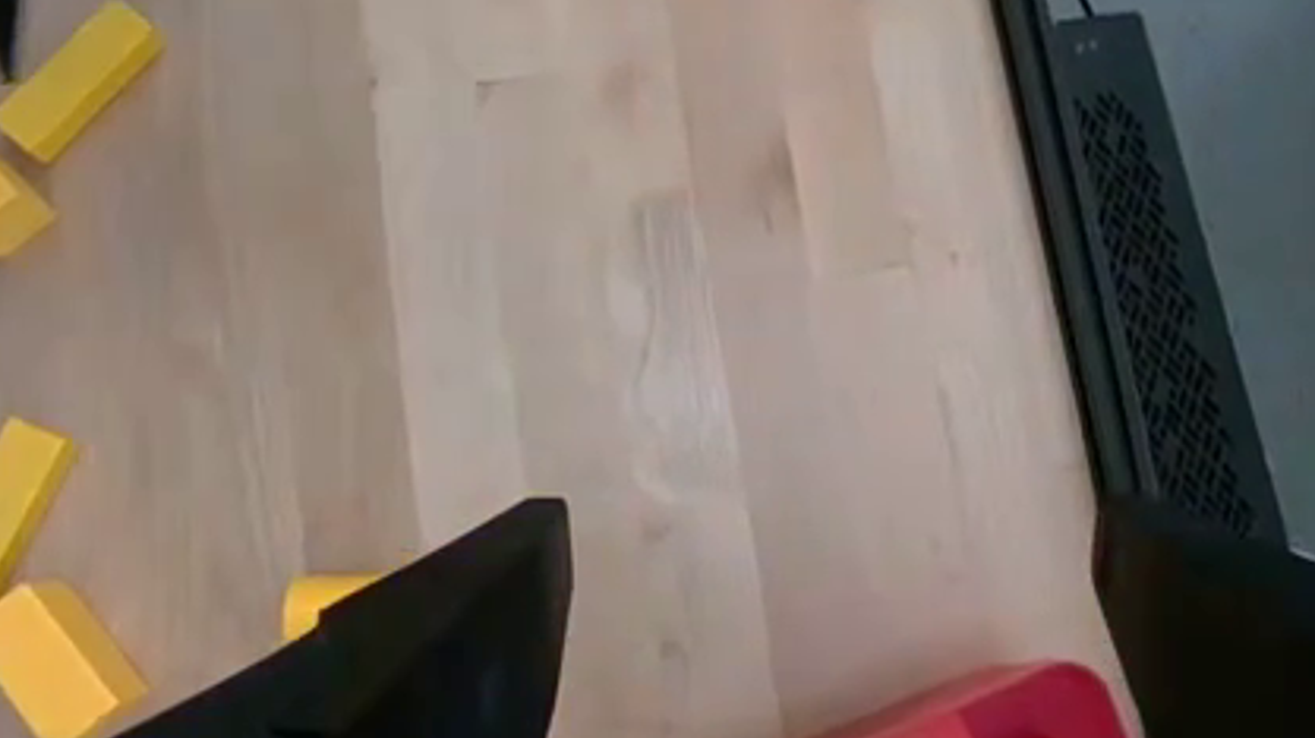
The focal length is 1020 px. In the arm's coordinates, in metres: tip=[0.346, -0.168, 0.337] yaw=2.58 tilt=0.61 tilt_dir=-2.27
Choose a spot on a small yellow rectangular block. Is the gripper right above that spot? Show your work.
Small yellow rectangular block: at (11, 493)
Spot straight below the gripper: (682, 584)
Offset right in the image ≈ -0.271 m
Offset up in the image ≈ 0.035 m
Image right, in the arm's axes = (cos(yaw), sin(yaw)) = (cos(2.58), sin(2.58)) = (-0.846, 0.533)
Image up, in the arm's axes = (-sin(yaw), cos(yaw)) = (-0.533, -0.846)
Move = offset right * image right + offset up * image up = -0.271 * (-0.846, 0.533) + 0.035 * (-0.533, -0.846) = (0.211, -0.174) m
Target = tip + move = (0.346, -0.168) + (0.211, -0.174) = (0.557, -0.342) m
Length of the move = sqrt(0.211^2 + (-0.174)^2) = 0.273 m
Lined up (within 0.02 m)? 0.273 >= 0.02, so no
